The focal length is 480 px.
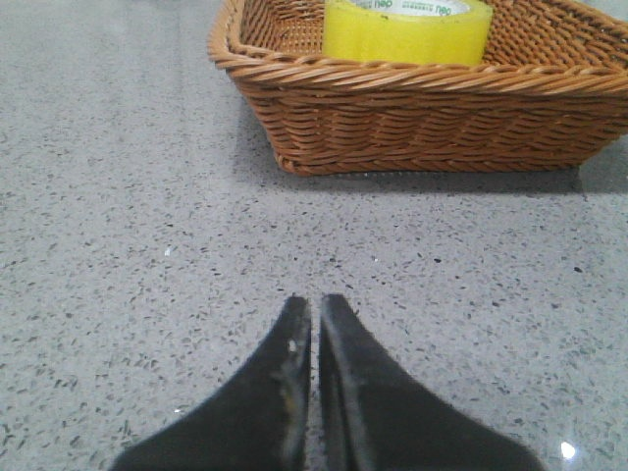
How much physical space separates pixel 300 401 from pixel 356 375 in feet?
0.038

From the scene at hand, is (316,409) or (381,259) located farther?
(381,259)

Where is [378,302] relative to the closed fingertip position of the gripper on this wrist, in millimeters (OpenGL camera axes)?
(25, 0, -68)

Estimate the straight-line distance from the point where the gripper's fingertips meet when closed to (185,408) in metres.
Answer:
0.054

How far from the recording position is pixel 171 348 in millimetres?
163

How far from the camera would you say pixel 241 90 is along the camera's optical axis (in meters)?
0.209

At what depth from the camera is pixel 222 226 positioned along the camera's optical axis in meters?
0.219

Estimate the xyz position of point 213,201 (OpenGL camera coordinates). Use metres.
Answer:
(-0.049, 0.007, -0.234)

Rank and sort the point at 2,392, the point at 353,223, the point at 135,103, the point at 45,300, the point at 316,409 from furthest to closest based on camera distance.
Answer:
the point at 135,103 → the point at 353,223 → the point at 45,300 → the point at 2,392 → the point at 316,409

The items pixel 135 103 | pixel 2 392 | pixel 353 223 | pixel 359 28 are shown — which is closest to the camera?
pixel 2 392

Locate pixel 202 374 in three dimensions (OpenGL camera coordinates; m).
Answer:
(-0.036, -0.051, -0.156)

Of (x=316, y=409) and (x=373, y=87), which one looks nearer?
(x=316, y=409)

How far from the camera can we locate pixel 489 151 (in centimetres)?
25.1

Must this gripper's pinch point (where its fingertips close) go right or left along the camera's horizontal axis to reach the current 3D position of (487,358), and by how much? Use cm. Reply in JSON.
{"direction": "right", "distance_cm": 5.9}

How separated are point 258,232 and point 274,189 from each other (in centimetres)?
3.6

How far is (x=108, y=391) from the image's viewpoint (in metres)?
0.149

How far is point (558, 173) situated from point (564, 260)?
0.081 metres

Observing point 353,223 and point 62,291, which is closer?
point 62,291

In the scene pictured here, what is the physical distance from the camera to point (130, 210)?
0.225m

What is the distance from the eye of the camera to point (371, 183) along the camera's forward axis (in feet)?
0.833

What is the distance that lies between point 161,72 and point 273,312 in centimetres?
26.6

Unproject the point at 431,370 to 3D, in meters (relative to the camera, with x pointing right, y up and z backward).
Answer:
(0.039, -0.051, -0.161)

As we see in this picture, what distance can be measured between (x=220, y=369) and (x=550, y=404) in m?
0.105

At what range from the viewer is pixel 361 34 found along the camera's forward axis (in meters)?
0.288

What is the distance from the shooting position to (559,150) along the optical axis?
0.834ft

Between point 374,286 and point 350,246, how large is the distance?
0.084ft

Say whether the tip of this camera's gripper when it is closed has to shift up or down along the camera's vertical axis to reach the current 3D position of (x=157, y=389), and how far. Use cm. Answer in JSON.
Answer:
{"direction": "down", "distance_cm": 2.0}
